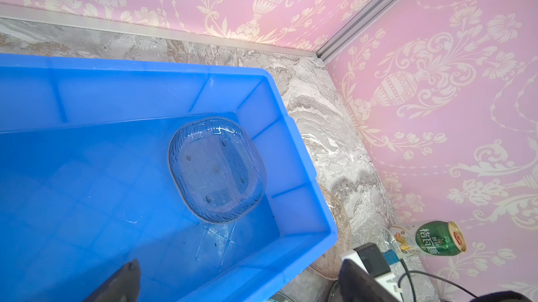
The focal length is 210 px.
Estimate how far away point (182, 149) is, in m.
0.29
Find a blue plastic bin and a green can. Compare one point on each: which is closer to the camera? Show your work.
Blue plastic bin: at (61, 199), depth ≈ 21.3 cm
Green can: at (426, 238), depth ≈ 42.6 cm
Comparison: 21.3 < 42.6
Answer: blue plastic bin
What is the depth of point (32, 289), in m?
0.18
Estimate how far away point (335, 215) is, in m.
0.42
